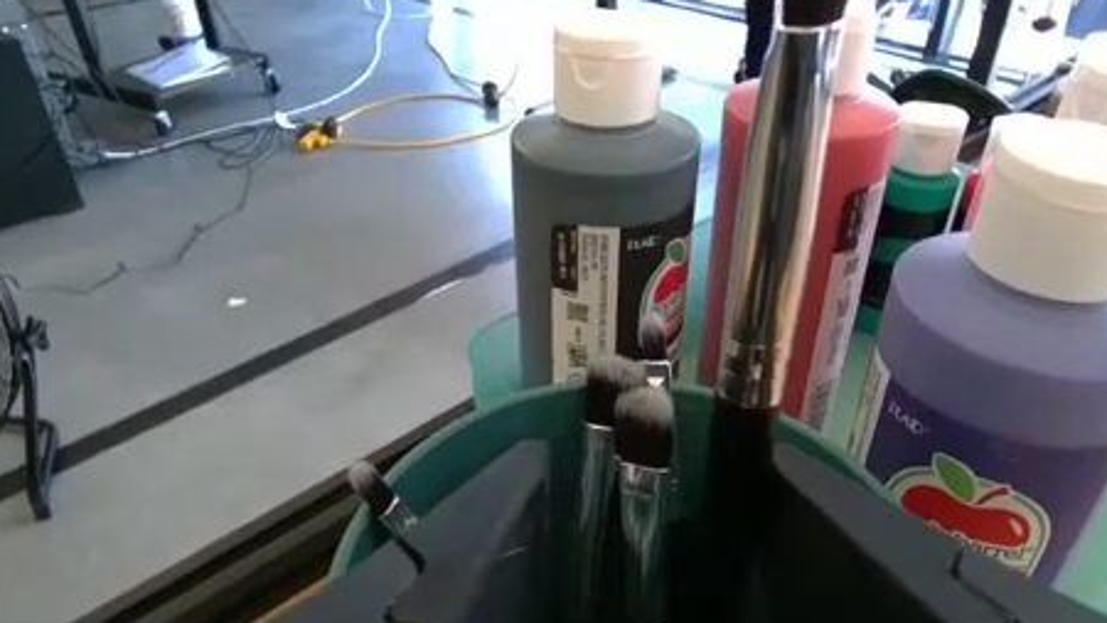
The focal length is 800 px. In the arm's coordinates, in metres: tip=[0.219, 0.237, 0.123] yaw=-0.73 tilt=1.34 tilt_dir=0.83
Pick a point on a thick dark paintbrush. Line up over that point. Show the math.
Thick dark paintbrush: at (781, 158)
Where the gripper would land: (649, 476)
Offset right in the picture ~ 0.011 m
Offset up in the picture ~ -0.002 m
Picture right, in the arm's axes = (cos(yaw), sin(yaw)) = (cos(-0.73), sin(-0.73)) = (0.745, -0.667)
Picture up, in the arm's axes = (-sin(yaw), cos(yaw)) = (0.667, 0.745)
Move = offset right * picture right + offset up * picture up = 0.011 * (0.745, -0.667) + (-0.002) * (0.667, 0.745) = (0.007, -0.009) m
Target = tip + move = (0.219, 0.237) + (0.007, -0.009) = (0.226, 0.228) m
Distance to move = sqrt(0.007**2 + (-0.009)**2) = 0.011 m
Lined up to begin with (within 0.02 m)? 0.011 < 0.02, so yes
